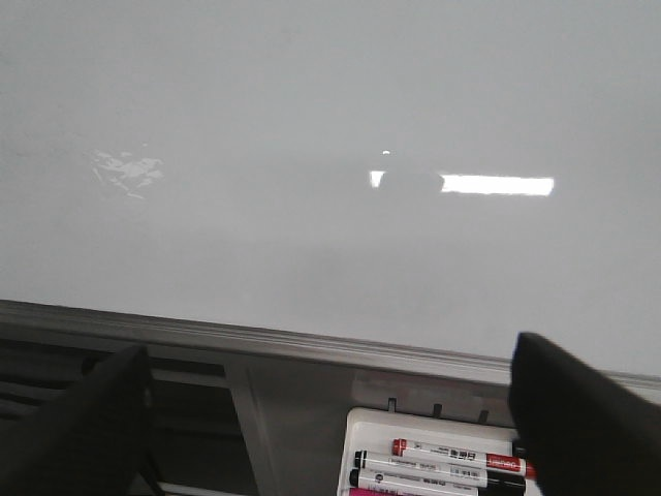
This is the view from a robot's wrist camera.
> How much distance separates the camera from the point at (x=638, y=287)?
Approx. 31.8 centimeters
> I want the one farther from the camera, the point at (x=539, y=398) or the point at (x=498, y=79).
The point at (x=498, y=79)
> Calculate the distance from the point at (x=539, y=398) to the point at (x=638, y=287).
Approx. 26.6 centimeters
